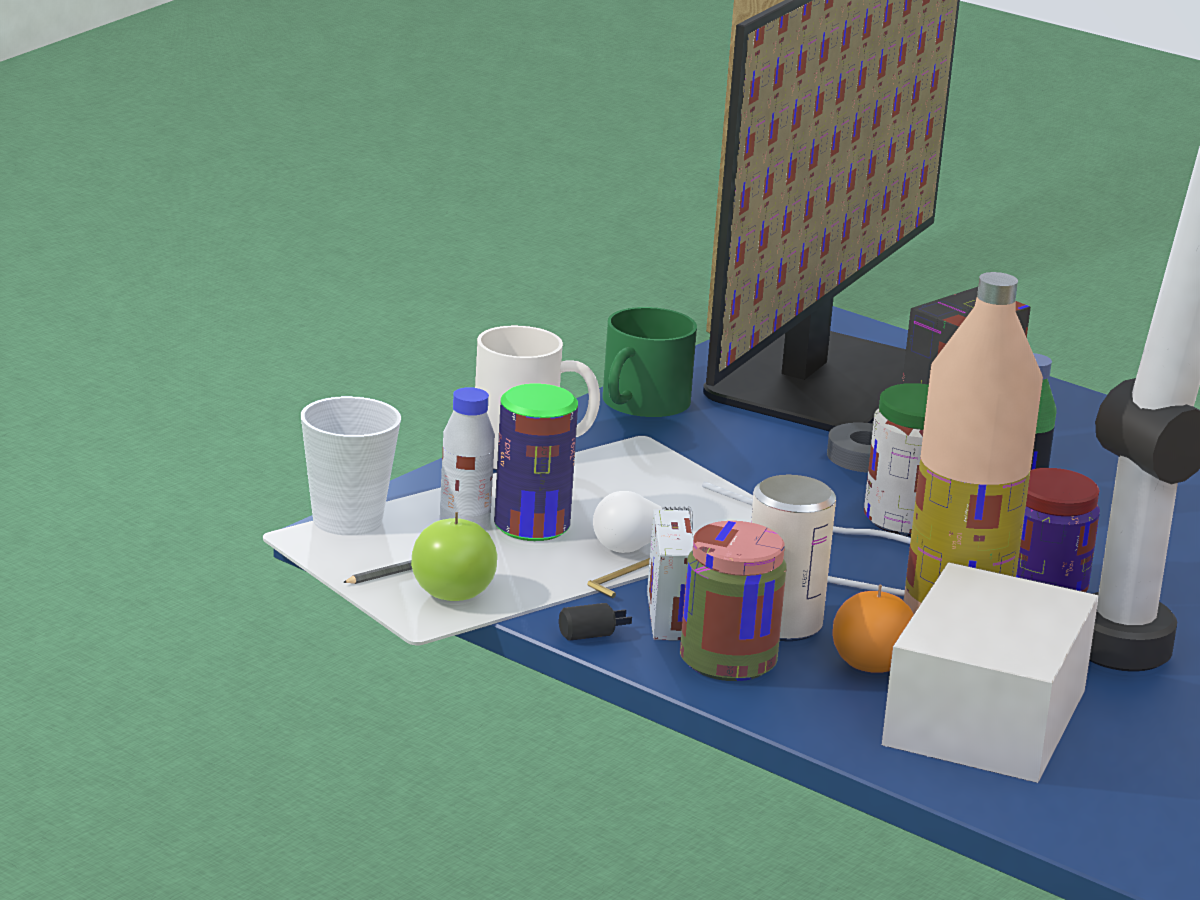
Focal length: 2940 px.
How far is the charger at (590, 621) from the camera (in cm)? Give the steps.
Actual size ≈ 6.1 cm
Endpoints: (559, 625), (631, 616)
Size in the image = √((631 − 559)² + (625 − 616)²) = 73 px
Distance = focal length × actual size / size in the image = 2940 × 6.1 / 73 = 245.7 cm
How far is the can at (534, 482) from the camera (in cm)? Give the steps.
Actual size ≈ 13.4 cm
Endpoints: (531, 540), (540, 384)
Size in the image = √((540 − 531)² + (540 − 384)²) = 156 px
Distance = focal length × actual size / size in the image = 2940 × 13.4 / 156 = 252.5 cm
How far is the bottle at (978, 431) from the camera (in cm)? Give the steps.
Actual size ≈ 23.6 cm
Endpoints: (963, 565), (998, 272)
Size in the image = √((998 − 963)² + (565 − 272)²) = 295 px
Distance = focal length × actual size / size in the image = 2940 × 23.6 / 295 = 235.2 cm
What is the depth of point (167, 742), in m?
3.772
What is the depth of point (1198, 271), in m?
2.256
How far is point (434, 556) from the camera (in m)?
2.365
